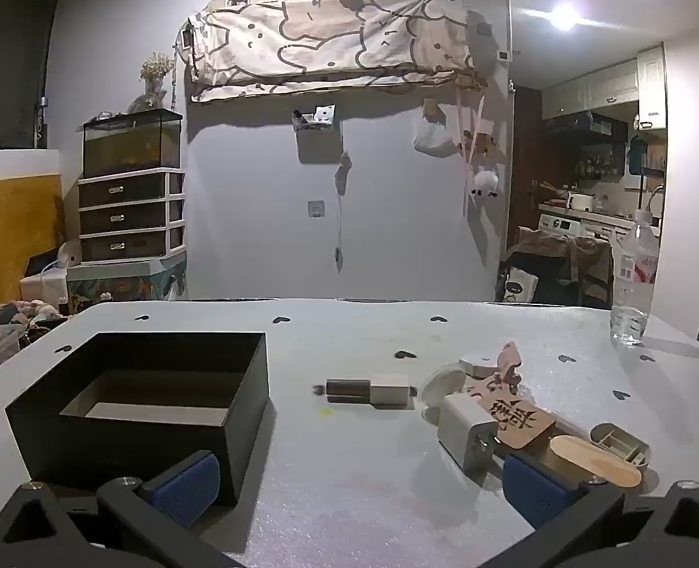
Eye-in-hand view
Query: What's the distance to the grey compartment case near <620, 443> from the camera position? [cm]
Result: around 31.2 centimetres
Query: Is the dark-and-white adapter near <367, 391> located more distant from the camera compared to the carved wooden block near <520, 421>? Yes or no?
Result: yes
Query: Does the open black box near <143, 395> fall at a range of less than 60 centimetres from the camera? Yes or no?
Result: yes
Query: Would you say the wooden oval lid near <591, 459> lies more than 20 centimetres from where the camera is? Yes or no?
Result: yes
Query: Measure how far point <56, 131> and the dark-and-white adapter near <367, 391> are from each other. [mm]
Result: around 1690 millimetres
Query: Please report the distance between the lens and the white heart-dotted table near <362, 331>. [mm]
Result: around 639 millimetres
